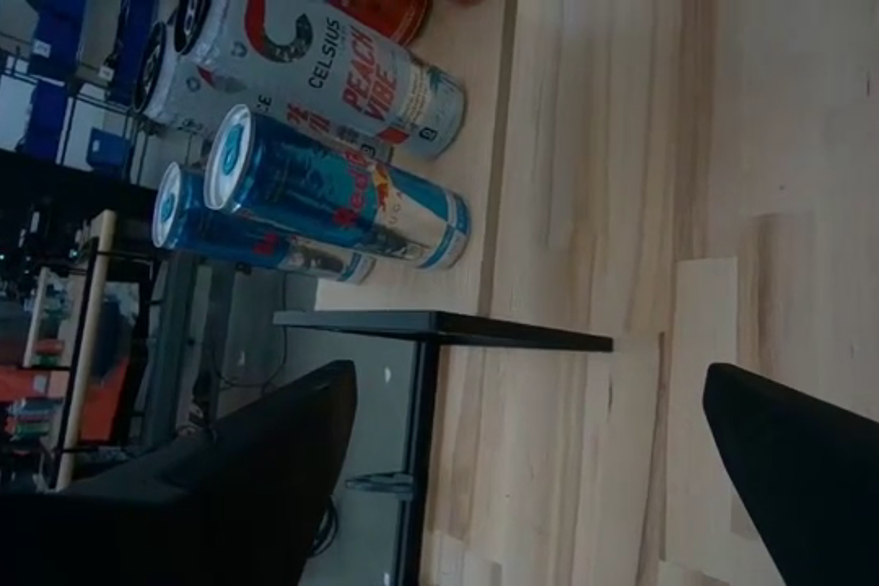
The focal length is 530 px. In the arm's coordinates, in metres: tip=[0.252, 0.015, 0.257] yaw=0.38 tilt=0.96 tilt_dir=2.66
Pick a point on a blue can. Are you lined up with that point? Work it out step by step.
Blue can: at (327, 194)
Spot straight below the gripper: (834, 438)
Offset right in the image ≈ -0.139 m
Offset up in the image ≈ 0.109 m
Image right, in the arm's axes = (cos(yaw), sin(yaw)) = (cos(0.38), sin(0.38)) = (0.929, 0.371)
Image up, in the arm's axes = (-sin(yaw), cos(yaw)) = (-0.371, 0.929)
Move = offset right × image right + offset up × image up = -0.139 × (0.929, 0.371) + 0.109 × (-0.371, 0.929) = (-0.170, 0.050) m
Goal = tip + move = (0.252, 0.015) + (-0.170, 0.050) = (0.082, 0.065) m
Distance to move = √((-0.170)² + 0.050²) = 0.177 m
Lined up (within 0.02 m)? 0.177 ≥ 0.02, so no
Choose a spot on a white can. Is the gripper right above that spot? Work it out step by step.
White can: at (186, 96)
Spot straight below the gripper: (834, 438)
Offset right in the image ≈ -0.214 m
Offset up in the image ≈ 0.179 m
Image right, in the arm's axes = (cos(yaw), sin(yaw)) = (cos(0.38), sin(0.38)) = (0.929, 0.371)
Image up, in the arm's axes = (-sin(yaw), cos(yaw)) = (-0.371, 0.929)
Move = offset right × image right + offset up × image up = -0.214 × (0.929, 0.371) + 0.179 × (-0.371, 0.929) = (-0.265, 0.087) m
Goal = tip + move = (0.252, 0.015) + (-0.265, 0.087) = (-0.013, 0.102) m
Distance to move = √((-0.265)² + 0.087²) = 0.279 m
Lined up (within 0.02 m)? 0.279 ≥ 0.02, so no
